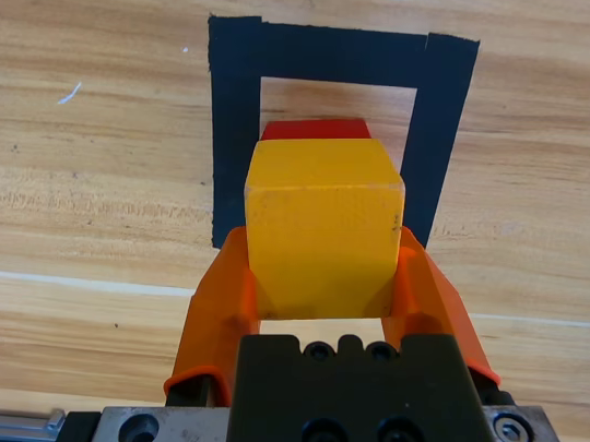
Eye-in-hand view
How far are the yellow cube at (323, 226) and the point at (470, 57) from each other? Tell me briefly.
103 millimetres or so.
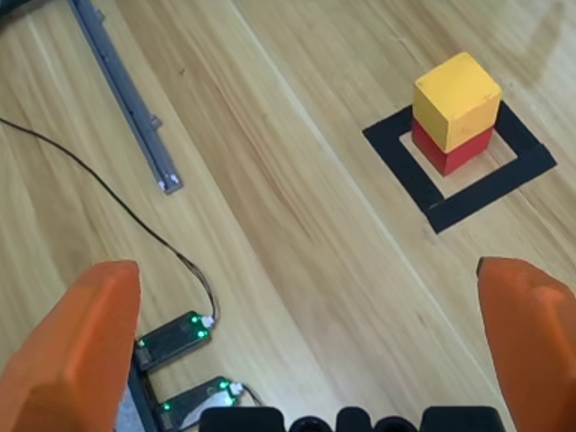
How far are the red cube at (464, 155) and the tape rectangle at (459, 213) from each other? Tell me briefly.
42 millimetres or so.
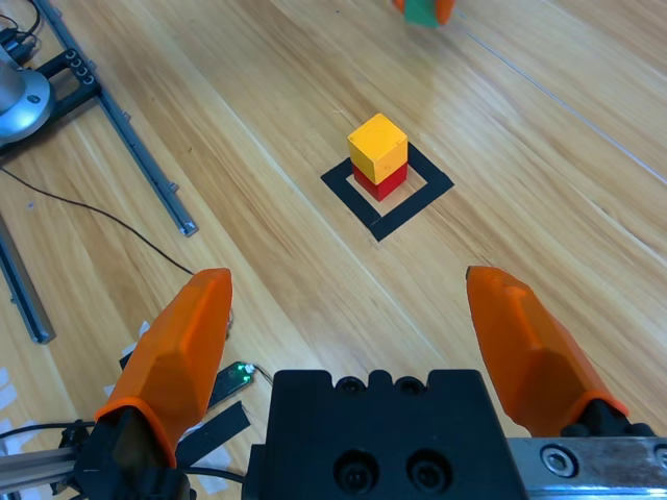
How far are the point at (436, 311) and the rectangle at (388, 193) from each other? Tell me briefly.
133 millimetres or so.
